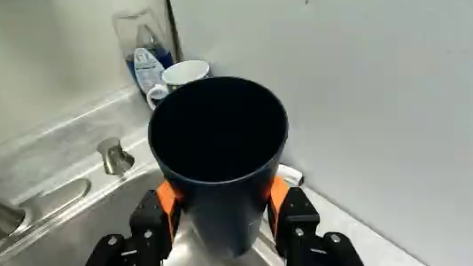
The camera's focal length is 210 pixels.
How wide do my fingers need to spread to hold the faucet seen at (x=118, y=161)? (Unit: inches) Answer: 1.7
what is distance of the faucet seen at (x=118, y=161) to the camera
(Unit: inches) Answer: 16.5
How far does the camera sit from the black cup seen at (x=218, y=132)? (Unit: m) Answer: 0.180
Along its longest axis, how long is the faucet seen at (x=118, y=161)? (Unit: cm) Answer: 7.3
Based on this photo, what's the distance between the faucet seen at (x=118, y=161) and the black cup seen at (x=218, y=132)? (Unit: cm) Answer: 31.7
